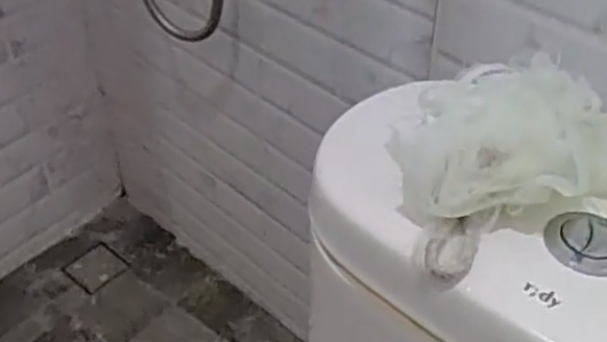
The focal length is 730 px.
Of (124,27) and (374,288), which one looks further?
(124,27)

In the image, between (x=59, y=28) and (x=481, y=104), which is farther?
(x=59, y=28)

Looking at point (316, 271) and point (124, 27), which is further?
point (124, 27)

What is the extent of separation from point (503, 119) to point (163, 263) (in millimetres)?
1123

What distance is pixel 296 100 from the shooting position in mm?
941

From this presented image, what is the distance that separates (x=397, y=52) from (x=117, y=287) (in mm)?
866

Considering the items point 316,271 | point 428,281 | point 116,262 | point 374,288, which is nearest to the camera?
point 428,281

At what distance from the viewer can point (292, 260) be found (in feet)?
3.91

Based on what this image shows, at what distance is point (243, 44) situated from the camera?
97.2cm

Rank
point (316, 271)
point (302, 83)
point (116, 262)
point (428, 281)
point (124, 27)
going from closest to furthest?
point (428, 281), point (316, 271), point (302, 83), point (124, 27), point (116, 262)

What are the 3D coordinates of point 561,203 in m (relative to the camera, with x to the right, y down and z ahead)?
(0.148, 0.019, 0.416)

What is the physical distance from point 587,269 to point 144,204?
1235mm

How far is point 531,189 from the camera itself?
0.39m

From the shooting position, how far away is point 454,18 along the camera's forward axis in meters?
0.67

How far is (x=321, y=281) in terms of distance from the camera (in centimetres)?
55.2

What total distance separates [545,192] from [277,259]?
34.08 inches

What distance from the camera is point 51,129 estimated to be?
1.41m

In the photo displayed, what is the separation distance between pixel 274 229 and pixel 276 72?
1.067ft

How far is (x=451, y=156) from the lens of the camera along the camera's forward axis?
0.40 m

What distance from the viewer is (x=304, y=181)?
1.03m

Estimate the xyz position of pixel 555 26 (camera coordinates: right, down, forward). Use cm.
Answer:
(19.8, -11.3, 56.9)

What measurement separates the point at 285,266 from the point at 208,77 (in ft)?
1.14

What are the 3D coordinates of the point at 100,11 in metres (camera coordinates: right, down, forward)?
(-0.337, -0.264, 1.210)
